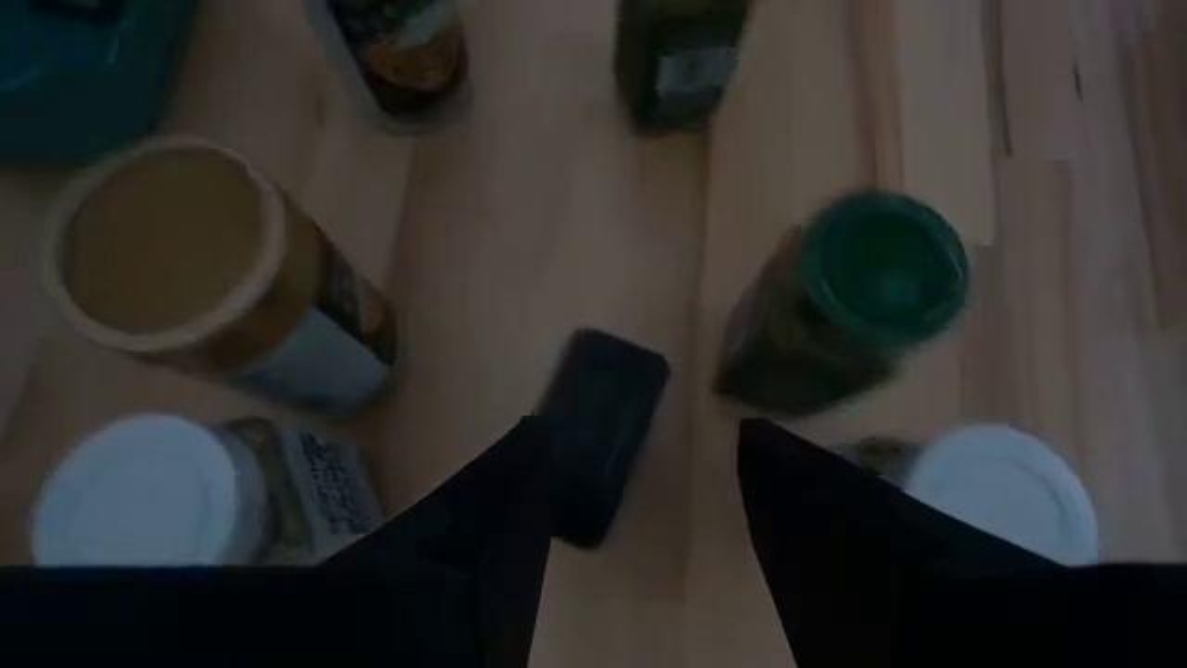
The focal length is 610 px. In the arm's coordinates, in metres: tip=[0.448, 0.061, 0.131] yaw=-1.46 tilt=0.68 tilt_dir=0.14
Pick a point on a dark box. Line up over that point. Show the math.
Dark box: pixel (601, 431)
Going straight down, the gripper lands at: (639, 472)
Offset right in the image ≈ -0.011 m
Offset up in the image ≈ 0.011 m
Image right, in the arm's axes = (cos(yaw), sin(yaw)) = (cos(-1.46), sin(-1.46)) = (0.111, -0.994)
Image up, in the arm's axes = (-sin(yaw), cos(yaw)) = (0.994, 0.111)
Move = offset right × image right + offset up × image up = -0.011 × (0.111, -0.994) + 0.011 × (0.994, 0.111) = (0.010, 0.012) m
New position = tip + move = (0.448, 0.061) + (0.010, 0.012) = (0.458, 0.073) m
Distance to move = √(0.010² + 0.012²) = 0.016 m
Lined up already (within 0.02 m)? 0.016 < 0.02, so yes
